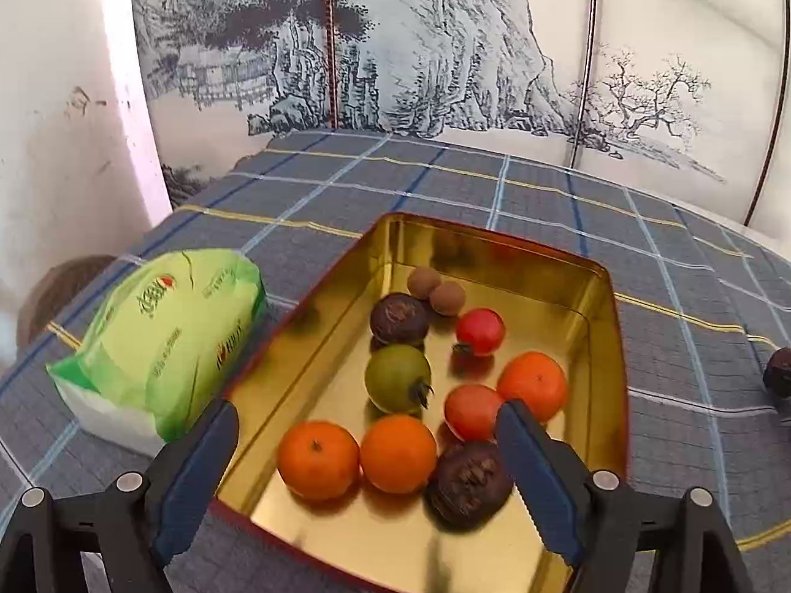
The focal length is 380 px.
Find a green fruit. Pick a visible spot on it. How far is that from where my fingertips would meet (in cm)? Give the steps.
Where the fingertips would meet: pixel (366, 400), depth ≈ 13.1 cm
Green fruit: pixel (398, 370), depth ≈ 18.4 cm
Forward = object depth - fingertip depth = 18.4 - 13.1 = 5.3 cm
Right of the fingertips ≈ 1.6 cm
Down from the fingertips ≈ -0.1 cm
Distance = sqrt(forward^2 + right^2 + down^2) = sqrt(5.3^2 + 1.6^2 + (-0.1)^2) = 5.5 cm
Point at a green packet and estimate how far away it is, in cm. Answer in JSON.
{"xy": [153, 356], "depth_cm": 16.3}
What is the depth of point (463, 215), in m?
0.39
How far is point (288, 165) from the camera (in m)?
0.51
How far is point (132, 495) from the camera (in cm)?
6.1
